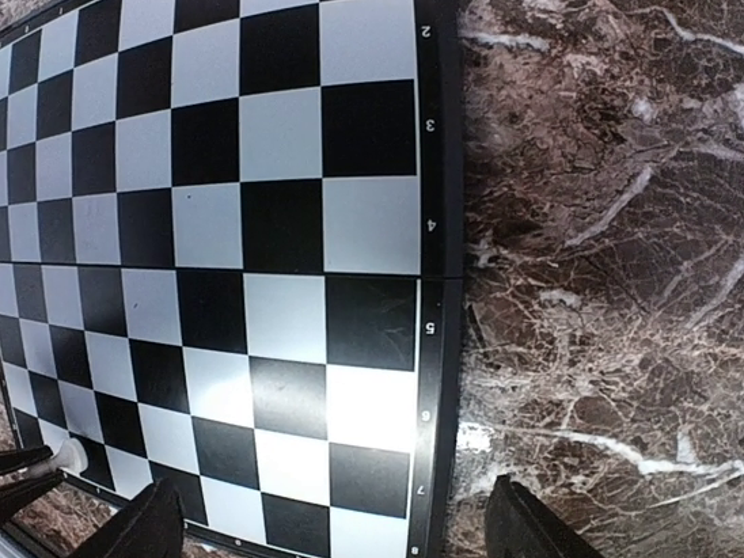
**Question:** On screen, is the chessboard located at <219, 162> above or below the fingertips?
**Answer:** Above

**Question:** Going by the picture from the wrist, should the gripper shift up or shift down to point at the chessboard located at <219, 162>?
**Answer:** Up

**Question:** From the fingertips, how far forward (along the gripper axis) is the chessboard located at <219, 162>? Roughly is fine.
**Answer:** 10 cm

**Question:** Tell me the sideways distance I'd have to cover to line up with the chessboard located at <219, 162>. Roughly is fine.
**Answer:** Left: 4 cm

